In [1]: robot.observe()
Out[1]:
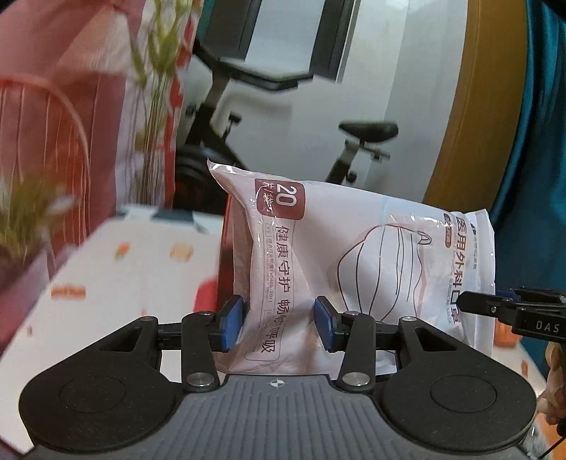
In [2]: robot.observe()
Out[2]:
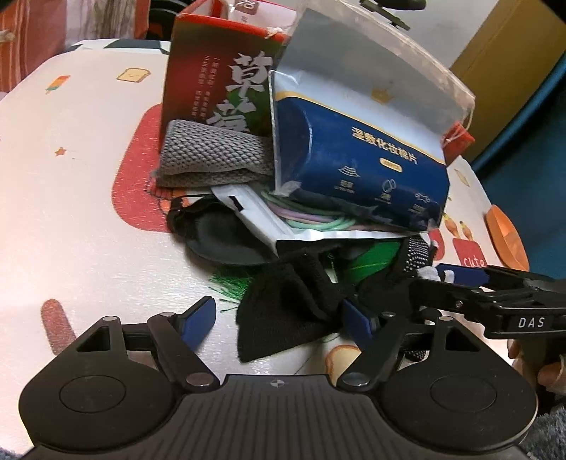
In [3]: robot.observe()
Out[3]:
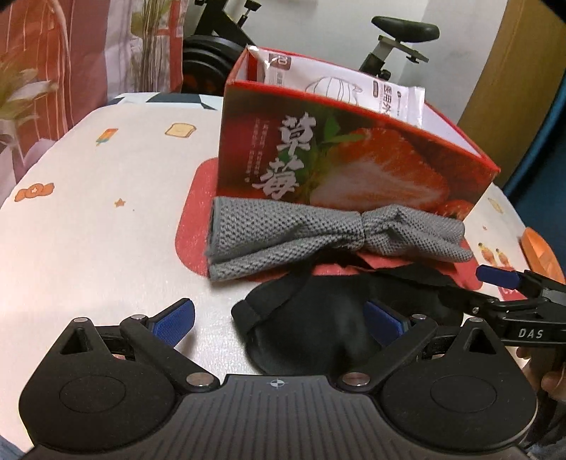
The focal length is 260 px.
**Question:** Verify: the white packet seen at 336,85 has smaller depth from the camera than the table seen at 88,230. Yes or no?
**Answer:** no

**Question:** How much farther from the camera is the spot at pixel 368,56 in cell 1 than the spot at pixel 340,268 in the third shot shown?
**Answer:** 808 millimeters

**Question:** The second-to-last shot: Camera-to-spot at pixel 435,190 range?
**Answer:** approx. 176 millimeters

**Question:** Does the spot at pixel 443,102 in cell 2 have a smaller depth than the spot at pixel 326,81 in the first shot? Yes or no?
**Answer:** yes

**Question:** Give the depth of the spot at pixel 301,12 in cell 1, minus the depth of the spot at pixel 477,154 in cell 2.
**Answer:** 291 millimeters

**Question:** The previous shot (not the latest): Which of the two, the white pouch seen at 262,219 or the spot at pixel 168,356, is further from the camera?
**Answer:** the white pouch seen at 262,219

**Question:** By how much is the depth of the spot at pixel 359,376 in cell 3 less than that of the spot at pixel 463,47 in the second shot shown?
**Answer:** 423 millimeters

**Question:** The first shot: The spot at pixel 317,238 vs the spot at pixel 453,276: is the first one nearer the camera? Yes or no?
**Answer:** yes

